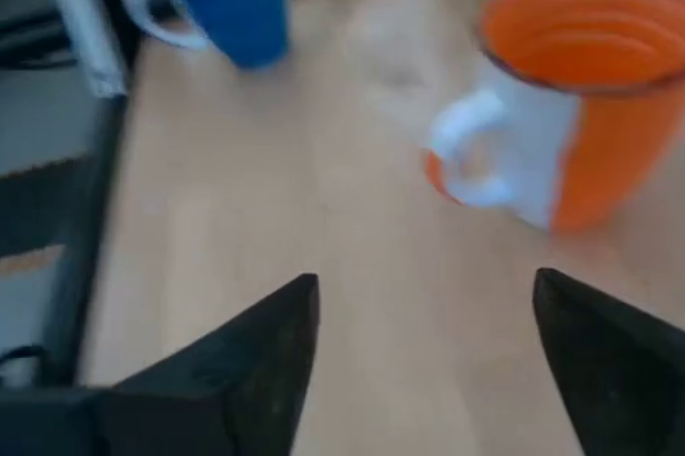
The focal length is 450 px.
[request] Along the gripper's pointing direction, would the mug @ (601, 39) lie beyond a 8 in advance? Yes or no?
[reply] No
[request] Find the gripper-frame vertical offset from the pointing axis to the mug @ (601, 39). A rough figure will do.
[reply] Move the gripper 6 cm up.
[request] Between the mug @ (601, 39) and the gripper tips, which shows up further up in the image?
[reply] The mug @ (601, 39) is further up in the image.
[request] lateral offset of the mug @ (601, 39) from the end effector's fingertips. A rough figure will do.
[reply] My estimate is 9 cm to the right.
